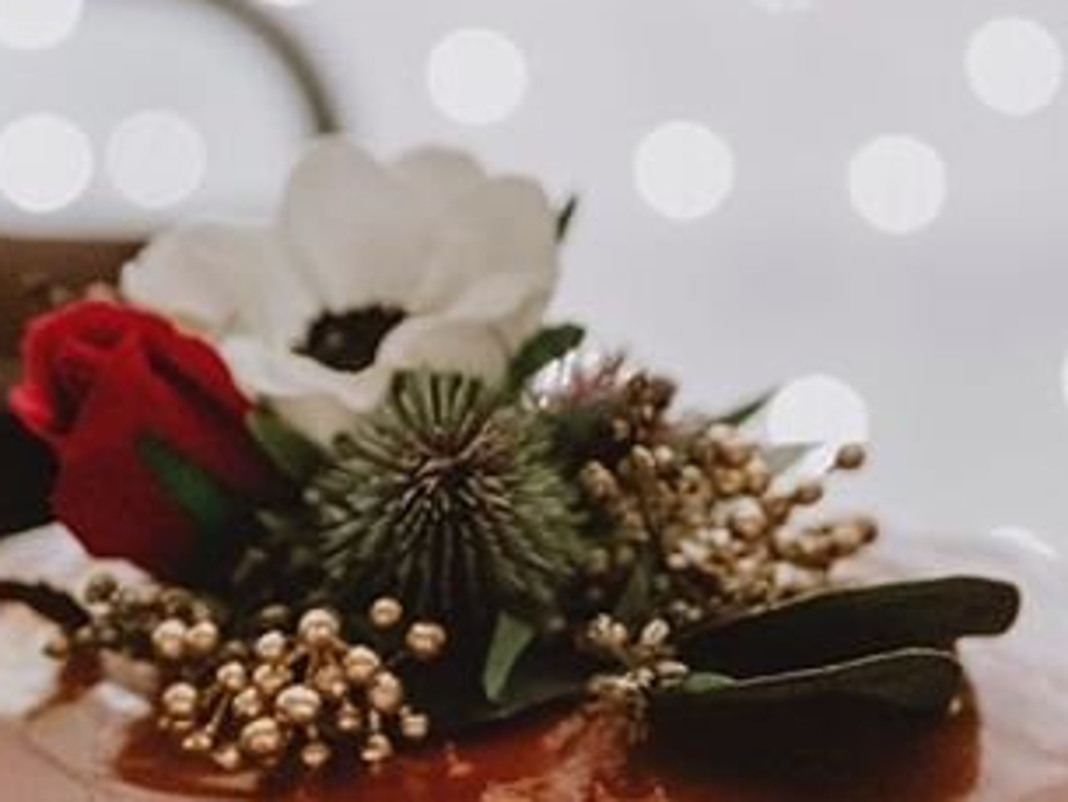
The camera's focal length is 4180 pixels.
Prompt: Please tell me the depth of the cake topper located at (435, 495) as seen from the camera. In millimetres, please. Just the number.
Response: 675

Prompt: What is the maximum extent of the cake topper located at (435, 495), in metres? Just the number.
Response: 0.17

